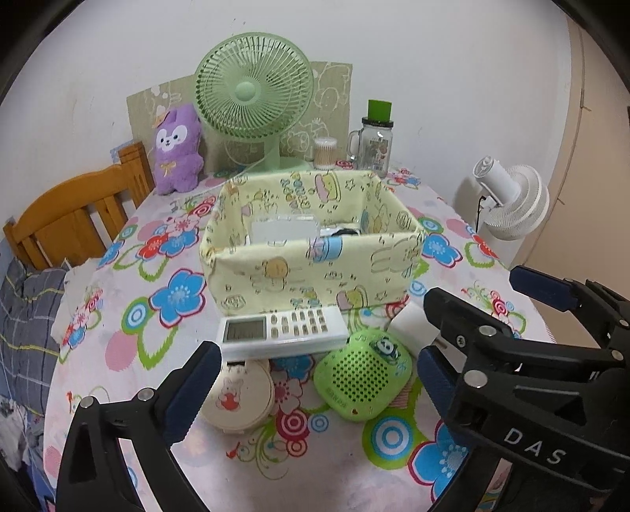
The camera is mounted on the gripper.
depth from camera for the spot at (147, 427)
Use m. 0.050
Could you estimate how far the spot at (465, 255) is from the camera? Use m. 0.330
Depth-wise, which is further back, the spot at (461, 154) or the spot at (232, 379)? spot at (461, 154)
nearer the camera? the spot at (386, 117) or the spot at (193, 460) spot at (193, 460)
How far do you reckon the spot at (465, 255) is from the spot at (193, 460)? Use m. 0.430
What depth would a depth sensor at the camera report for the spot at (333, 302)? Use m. 0.238
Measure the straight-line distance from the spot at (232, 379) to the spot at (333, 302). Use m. 0.121
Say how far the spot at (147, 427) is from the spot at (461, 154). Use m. 0.924
